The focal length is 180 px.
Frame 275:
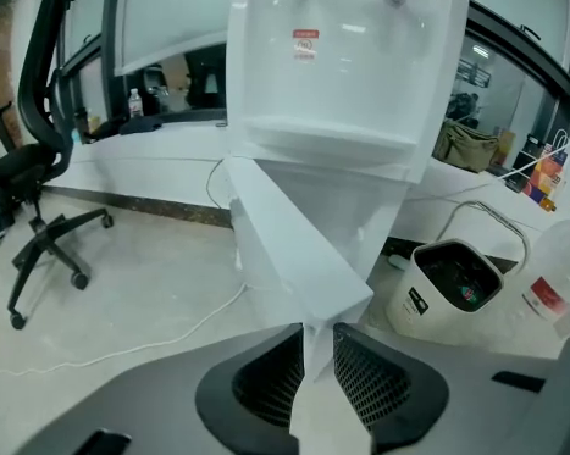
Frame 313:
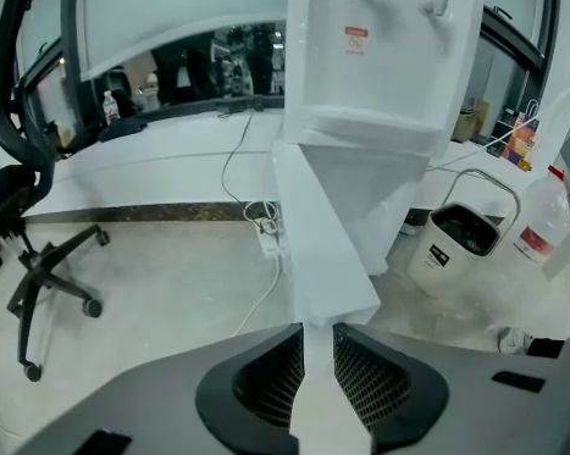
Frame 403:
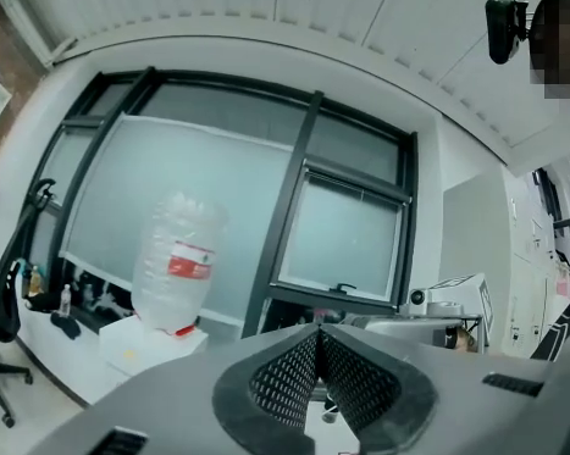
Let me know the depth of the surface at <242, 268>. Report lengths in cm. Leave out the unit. 107.9
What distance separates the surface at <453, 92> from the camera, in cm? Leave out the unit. 97.8
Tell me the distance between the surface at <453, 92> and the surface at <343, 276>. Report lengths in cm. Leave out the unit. 186.1
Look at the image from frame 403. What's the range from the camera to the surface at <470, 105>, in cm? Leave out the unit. 98.3
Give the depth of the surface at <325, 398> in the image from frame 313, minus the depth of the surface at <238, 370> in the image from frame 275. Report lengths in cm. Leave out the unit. 25.9
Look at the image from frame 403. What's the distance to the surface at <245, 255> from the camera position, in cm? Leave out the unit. 109.5
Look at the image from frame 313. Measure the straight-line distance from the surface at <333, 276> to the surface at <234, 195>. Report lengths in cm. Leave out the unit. 63.9
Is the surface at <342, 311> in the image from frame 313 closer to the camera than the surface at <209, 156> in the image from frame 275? yes
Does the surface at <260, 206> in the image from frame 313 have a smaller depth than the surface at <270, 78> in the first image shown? no
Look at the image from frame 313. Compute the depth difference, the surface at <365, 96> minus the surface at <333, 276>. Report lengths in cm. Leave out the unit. 12.9
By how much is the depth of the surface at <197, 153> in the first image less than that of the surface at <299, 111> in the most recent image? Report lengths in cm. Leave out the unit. 76.9
